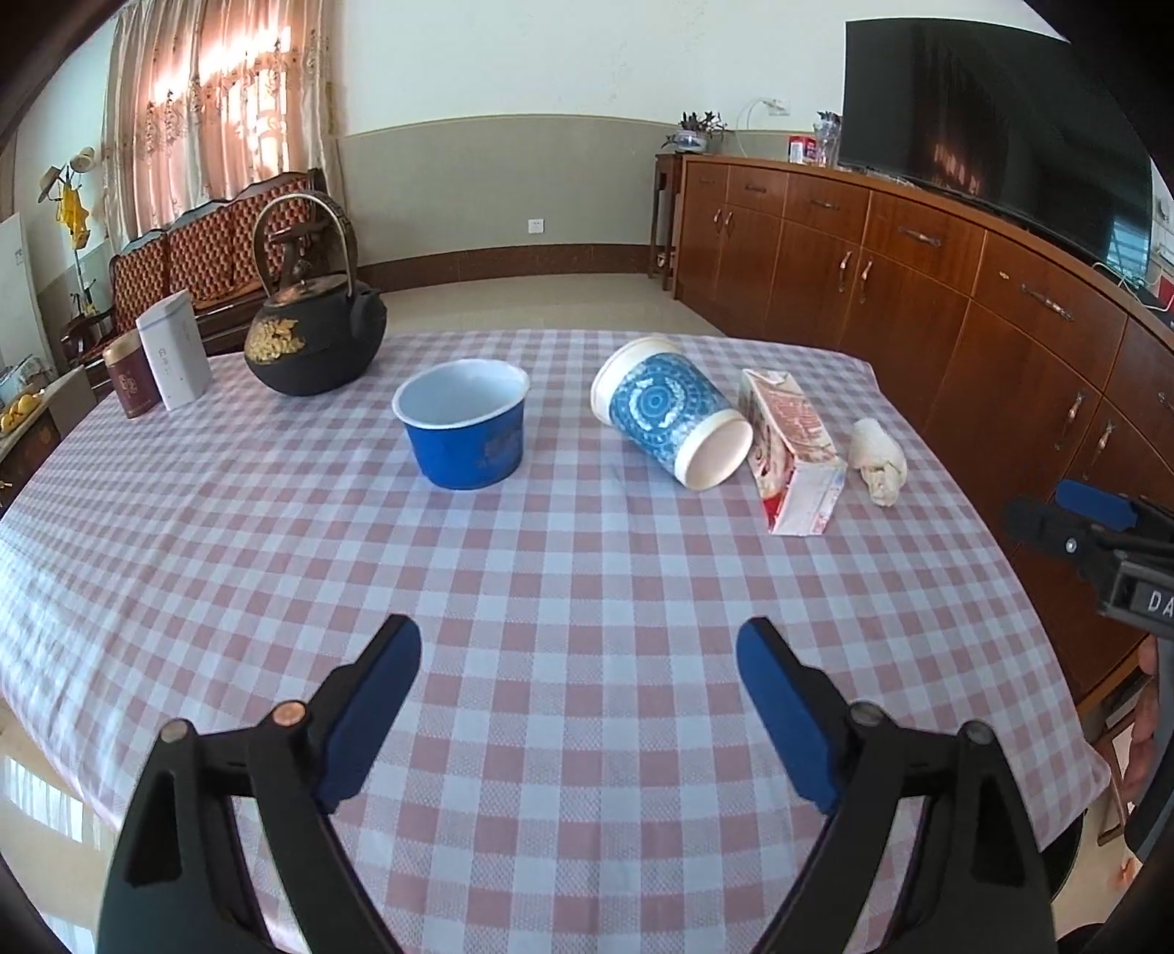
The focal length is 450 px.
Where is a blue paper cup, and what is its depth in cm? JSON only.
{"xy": [458, 409], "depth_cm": 28.5}
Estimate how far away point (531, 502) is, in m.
0.256
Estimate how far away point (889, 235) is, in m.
0.775
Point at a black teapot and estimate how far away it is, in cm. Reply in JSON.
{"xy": [315, 332], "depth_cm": 31.2}
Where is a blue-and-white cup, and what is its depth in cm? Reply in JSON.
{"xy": [650, 392], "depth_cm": 25.1}
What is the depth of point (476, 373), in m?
0.283
